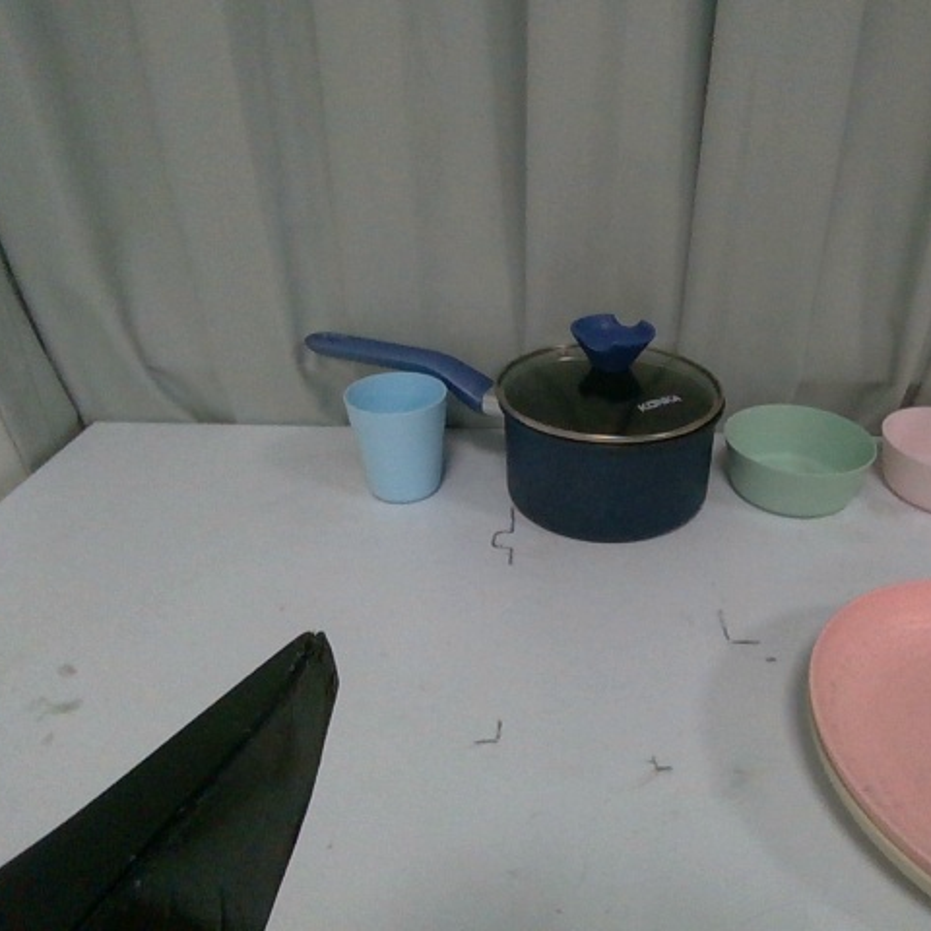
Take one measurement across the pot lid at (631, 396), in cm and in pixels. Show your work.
Actual size ~ 16.4 cm
Edges: (496, 389), (721, 401)
Size in the image = sqrt((721 - 496)**2 + (401 - 389)**2) = 225 px
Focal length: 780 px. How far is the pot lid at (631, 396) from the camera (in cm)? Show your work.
Distance = focal length * actual size / size in the image = 780 * 16.4 / 225 = 56.9 cm
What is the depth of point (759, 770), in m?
0.393
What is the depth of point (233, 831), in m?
0.076
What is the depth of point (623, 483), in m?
0.535
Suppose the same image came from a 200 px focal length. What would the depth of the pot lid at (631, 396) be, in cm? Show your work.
Distance = focal length * actual size / size in the image = 200 * 16.4 / 225 = 14.6 cm
